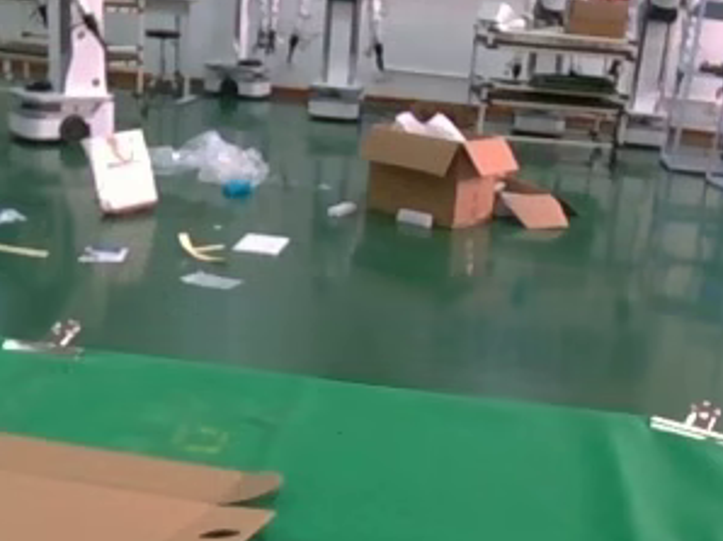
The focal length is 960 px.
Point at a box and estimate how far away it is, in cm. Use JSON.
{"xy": [447, 180], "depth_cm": 446.2}
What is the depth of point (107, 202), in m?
4.195
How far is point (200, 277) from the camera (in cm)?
358.5
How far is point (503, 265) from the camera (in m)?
4.090
